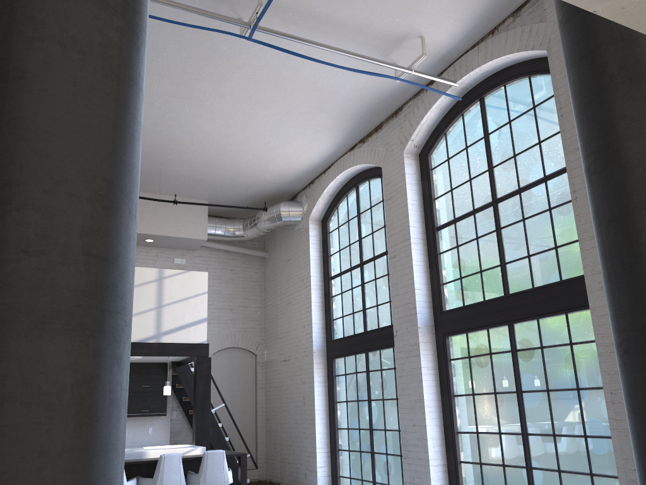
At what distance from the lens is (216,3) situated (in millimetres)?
5722

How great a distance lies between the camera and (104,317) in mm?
1597

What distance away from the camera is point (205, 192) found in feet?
34.9

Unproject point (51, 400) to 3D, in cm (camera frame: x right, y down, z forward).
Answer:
(-70, 38, 144)

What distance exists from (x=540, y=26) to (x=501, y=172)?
1566mm

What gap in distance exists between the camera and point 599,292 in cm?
479

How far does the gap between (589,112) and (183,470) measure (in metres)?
6.34

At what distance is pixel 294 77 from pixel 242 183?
3.54 m

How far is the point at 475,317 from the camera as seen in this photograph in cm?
649

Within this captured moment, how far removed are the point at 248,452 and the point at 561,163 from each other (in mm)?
7282

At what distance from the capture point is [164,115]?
7.84m

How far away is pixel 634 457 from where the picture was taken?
299 centimetres

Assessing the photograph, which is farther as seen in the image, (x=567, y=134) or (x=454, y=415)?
(x=454, y=415)

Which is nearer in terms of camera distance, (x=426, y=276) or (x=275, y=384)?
(x=426, y=276)

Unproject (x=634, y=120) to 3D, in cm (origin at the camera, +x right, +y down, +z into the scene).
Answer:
(176, -74, 316)

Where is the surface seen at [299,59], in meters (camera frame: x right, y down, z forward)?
(-0.28, -2.29, 6.69)

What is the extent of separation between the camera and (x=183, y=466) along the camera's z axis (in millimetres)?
7263

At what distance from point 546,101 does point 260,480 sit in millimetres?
8636

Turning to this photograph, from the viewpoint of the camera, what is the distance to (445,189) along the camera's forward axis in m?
7.30

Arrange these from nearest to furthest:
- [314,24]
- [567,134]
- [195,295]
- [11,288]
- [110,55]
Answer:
[11,288] < [110,55] < [567,134] < [314,24] < [195,295]

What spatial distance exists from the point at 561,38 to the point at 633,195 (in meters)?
1.25

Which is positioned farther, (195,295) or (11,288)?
(195,295)

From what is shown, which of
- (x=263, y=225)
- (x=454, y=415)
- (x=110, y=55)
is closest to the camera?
(x=110, y=55)
